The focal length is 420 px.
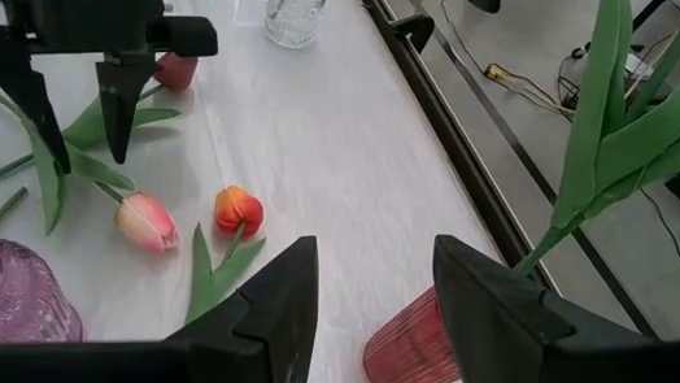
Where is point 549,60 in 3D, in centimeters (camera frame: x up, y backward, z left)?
(85.1, -269.8, -135.9)

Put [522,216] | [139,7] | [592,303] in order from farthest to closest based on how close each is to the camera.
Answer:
[522,216] → [592,303] → [139,7]

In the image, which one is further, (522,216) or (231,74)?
(522,216)

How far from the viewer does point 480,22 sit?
2.72m

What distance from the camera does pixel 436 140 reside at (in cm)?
48.5

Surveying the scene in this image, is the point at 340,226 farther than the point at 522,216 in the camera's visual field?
No

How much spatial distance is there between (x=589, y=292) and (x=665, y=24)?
2602 millimetres

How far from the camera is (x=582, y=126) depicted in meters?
0.17

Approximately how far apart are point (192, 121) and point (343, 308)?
21.6 centimetres

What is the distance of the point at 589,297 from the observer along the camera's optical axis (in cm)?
156.6

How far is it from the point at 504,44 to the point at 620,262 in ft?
4.97

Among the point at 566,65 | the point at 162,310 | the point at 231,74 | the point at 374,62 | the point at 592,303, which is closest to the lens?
the point at 162,310

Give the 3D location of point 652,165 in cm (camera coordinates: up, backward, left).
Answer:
(1.0, -16.5, -12.3)

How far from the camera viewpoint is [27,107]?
0.808 ft

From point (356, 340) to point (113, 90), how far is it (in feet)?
0.81

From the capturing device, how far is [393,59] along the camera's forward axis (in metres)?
0.56

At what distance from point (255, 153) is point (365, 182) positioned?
0.11 m

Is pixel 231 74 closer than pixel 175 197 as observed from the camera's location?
No

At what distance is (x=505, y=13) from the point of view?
292.2 cm

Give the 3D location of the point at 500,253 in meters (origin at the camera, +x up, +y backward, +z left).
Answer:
(-0.061, -0.416, -0.158)

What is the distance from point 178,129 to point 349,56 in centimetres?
24.9

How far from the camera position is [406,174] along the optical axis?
17.19 inches

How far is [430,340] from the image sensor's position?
9.22 inches
